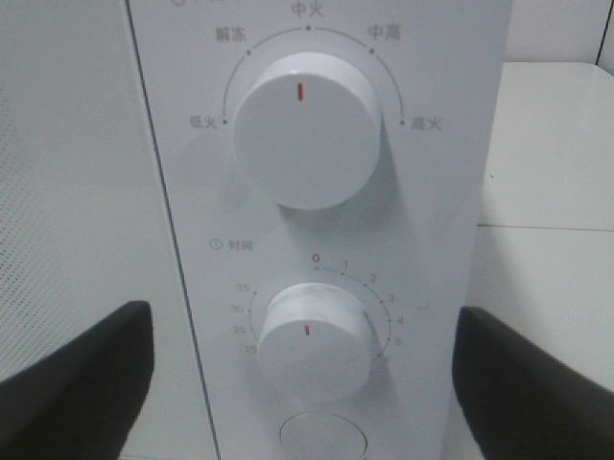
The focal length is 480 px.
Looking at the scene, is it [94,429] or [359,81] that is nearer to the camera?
[94,429]

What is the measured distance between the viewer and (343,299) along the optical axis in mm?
148

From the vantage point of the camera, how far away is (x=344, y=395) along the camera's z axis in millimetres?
154

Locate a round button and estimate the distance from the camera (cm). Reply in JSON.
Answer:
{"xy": [322, 436], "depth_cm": 19.2}

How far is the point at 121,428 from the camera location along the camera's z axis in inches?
3.90

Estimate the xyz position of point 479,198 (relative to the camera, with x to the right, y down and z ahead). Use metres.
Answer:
(0.047, -0.004, 0.133)

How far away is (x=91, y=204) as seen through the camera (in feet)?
0.486

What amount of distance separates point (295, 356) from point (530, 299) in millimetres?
234

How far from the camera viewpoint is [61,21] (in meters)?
0.122

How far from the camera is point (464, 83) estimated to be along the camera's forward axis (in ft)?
0.389

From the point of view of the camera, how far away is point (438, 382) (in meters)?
0.170

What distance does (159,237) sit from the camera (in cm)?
15.1

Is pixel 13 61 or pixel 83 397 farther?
pixel 13 61

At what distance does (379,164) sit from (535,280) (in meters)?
0.261

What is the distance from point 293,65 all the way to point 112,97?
52 millimetres

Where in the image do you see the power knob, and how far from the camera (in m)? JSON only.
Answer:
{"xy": [304, 128], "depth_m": 0.113}

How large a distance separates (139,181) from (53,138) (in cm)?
2.6

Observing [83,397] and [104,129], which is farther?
[104,129]

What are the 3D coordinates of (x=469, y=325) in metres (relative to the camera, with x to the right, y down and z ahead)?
(0.037, 0.026, 0.110)
